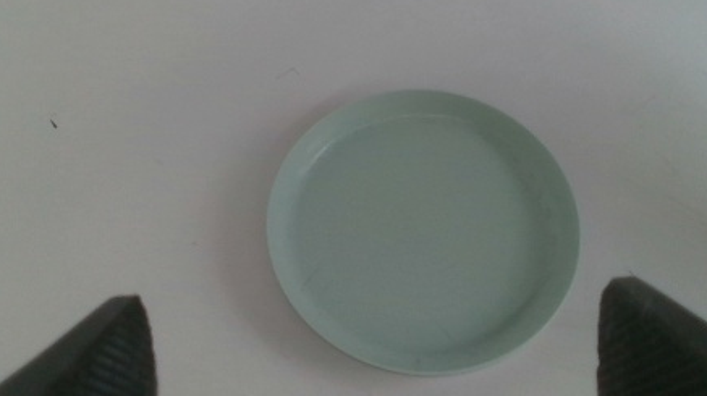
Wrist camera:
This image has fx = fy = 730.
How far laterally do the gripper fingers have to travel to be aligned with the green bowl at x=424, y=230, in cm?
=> 4.0 cm right, more or less.
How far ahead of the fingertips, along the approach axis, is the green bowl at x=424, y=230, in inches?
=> Around 12.6 in forward.
